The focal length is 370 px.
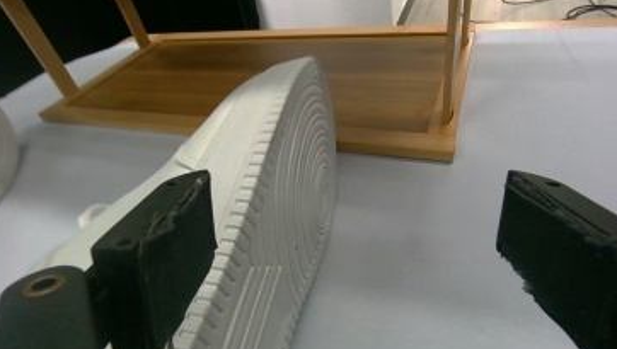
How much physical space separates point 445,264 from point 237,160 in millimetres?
133

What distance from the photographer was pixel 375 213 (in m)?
0.243

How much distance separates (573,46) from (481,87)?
0.114 m

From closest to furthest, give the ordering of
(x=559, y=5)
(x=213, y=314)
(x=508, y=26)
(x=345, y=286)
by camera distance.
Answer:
(x=213, y=314), (x=345, y=286), (x=508, y=26), (x=559, y=5)

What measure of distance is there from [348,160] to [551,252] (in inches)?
8.51

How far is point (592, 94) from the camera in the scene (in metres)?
0.288

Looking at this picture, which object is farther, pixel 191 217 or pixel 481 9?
pixel 481 9

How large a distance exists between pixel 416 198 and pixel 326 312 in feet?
0.317

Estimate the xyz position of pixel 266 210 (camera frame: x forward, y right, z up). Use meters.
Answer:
(0.147, -0.016, -0.014)

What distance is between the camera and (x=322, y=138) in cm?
21.4

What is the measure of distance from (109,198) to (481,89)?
0.332m

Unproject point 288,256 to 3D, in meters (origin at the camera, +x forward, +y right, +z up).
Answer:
(0.168, -0.009, -0.037)

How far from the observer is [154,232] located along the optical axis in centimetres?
6.9

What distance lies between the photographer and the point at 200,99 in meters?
0.403

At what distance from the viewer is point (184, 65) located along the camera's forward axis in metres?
0.483

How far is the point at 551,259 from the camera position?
0.239 feet

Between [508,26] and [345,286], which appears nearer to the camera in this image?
[345,286]

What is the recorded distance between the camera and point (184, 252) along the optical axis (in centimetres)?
7.9

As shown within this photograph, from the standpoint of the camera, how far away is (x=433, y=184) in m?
0.251

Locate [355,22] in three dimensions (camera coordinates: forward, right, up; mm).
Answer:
(1944, 250, 807)

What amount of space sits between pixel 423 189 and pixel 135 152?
0.875ft

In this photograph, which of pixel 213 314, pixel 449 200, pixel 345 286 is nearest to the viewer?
pixel 213 314

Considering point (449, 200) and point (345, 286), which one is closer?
point (345, 286)
